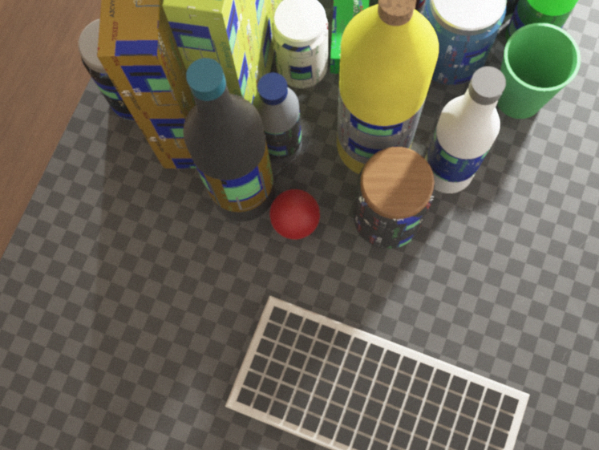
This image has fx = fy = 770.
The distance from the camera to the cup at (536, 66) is 90.3 cm.
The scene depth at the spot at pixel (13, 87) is 137.1 cm.
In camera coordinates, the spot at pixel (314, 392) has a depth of 82.7 cm.
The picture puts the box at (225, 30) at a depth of 65.3 cm.
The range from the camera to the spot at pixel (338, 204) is 89.7 cm.
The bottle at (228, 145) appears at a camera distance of 69.5 cm.
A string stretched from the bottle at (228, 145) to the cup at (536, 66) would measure 41.8 cm.
